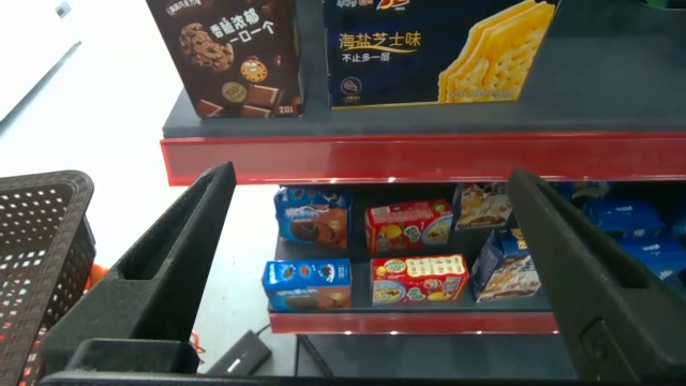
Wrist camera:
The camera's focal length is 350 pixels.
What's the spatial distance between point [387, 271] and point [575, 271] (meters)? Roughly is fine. Approximately 0.45 m
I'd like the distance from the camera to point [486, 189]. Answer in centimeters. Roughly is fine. Approximately 59 cm
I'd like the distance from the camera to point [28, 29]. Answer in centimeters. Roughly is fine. Approximately 185 cm
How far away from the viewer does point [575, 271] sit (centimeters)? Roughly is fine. Approximately 9 cm
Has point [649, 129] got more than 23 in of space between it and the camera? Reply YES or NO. NO
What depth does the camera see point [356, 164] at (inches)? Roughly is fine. Approximately 11 in
